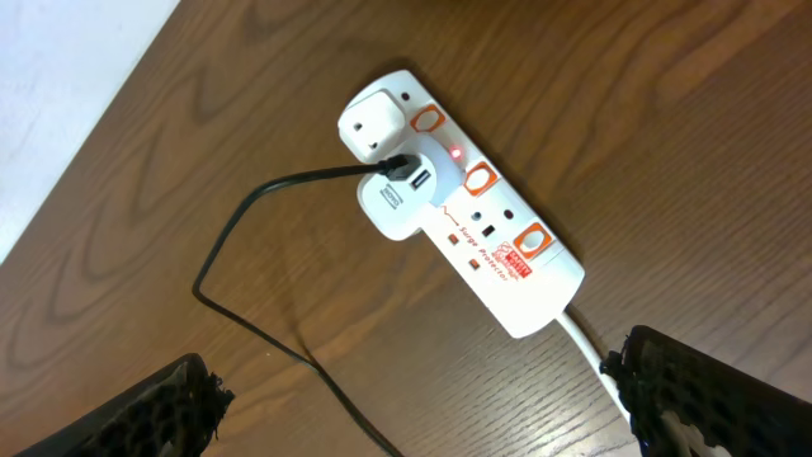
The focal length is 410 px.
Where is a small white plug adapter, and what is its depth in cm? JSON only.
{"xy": [396, 201], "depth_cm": 26.3}
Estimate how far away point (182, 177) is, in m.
0.399
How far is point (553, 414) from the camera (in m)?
0.298
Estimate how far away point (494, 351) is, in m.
0.308
